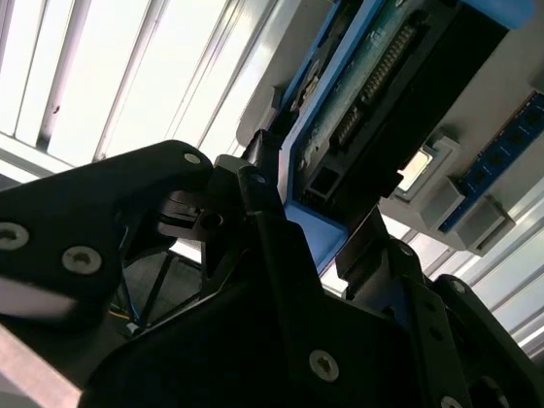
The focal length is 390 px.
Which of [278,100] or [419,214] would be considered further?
[419,214]

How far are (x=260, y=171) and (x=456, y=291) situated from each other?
0.224ft

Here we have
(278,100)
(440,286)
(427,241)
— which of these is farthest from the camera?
(427,241)

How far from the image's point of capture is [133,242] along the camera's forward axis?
0.09 m

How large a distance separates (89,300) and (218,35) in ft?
0.70

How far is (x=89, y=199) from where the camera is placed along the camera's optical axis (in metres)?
0.08

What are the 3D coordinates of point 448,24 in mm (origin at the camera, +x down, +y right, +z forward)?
(-41, 40, 85)

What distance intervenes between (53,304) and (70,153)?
26.0 cm

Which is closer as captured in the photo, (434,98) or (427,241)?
(434,98)

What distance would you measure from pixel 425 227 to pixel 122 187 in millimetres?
258

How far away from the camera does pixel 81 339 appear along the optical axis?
6.4 cm

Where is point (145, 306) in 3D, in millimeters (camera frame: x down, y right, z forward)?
(324, -400, 1233)

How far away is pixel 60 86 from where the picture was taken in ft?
0.86

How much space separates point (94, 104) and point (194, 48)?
0.08m

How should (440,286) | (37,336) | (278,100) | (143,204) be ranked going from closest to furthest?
1. (37,336)
2. (143,204)
3. (440,286)
4. (278,100)

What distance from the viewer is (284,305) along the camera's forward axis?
7.1 centimetres

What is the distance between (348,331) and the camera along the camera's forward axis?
0.08 m

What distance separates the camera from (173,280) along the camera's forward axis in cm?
146.6

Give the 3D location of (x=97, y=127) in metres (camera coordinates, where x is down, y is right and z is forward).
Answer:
(-0.054, -0.124, 0.276)

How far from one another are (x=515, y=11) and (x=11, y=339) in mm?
112

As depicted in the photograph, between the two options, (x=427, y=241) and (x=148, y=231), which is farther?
(x=427, y=241)

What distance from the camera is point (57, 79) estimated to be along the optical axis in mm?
259

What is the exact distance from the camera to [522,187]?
27.3cm
